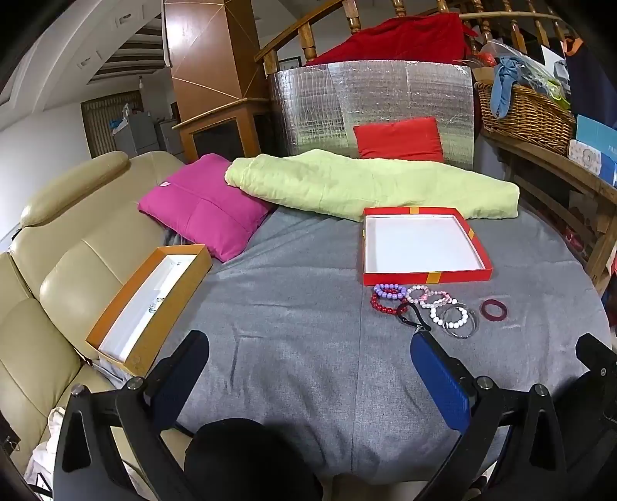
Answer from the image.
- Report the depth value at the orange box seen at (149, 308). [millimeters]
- 473 mm.
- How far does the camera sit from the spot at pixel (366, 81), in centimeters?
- 83.4 cm.
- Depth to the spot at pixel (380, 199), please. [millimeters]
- 596 mm.
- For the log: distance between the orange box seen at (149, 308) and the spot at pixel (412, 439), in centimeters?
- 58.7 cm.
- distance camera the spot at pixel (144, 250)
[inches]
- 23.6 in.
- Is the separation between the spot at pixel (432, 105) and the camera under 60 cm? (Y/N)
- N.
